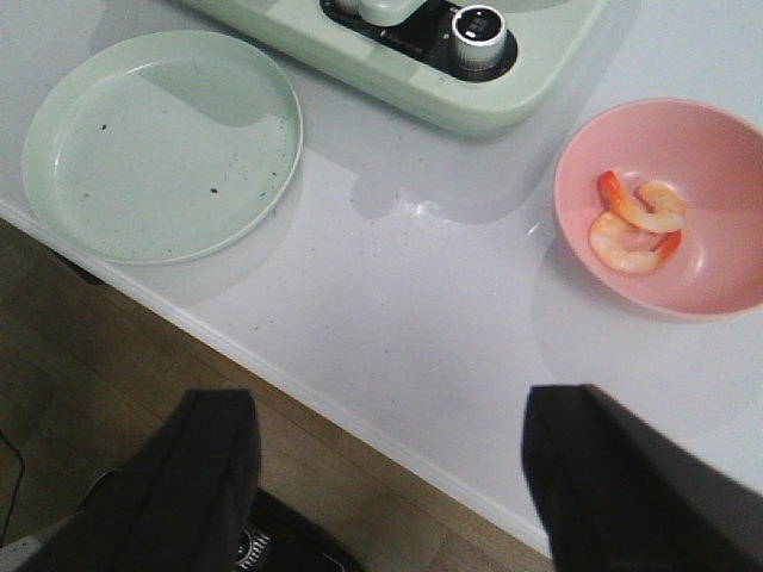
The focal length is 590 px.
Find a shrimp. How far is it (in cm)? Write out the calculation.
Pixel: (665, 213)
Endpoints: (603, 194), (684, 214)
Apparent size = √((684 - 603)² + (214 - 194)²) = 83 px
True size ≈ 4.8 cm
Depth = focal length · true size / apparent size = 590 · 4.8 / 83 = 34.1 cm
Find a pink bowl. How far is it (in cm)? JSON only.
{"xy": [693, 145], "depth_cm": 35.3}
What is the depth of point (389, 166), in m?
0.400
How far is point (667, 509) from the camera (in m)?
0.076
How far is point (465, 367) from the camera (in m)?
0.345
